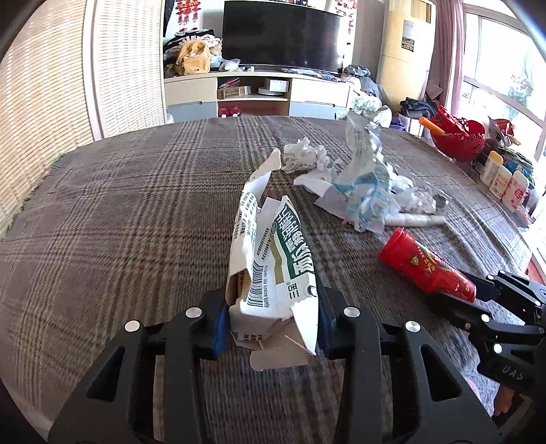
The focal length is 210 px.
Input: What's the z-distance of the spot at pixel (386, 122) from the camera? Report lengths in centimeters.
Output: Roughly 128.2 cm.
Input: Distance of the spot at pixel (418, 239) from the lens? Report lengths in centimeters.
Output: About 17.3 cm from the camera.
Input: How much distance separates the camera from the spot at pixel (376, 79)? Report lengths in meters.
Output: It's 1.488 m away.
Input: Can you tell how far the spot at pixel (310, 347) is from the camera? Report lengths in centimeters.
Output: Close to 6.8 cm.
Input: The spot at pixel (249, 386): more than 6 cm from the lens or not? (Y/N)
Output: Y
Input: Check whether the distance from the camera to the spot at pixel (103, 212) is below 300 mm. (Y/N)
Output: Y
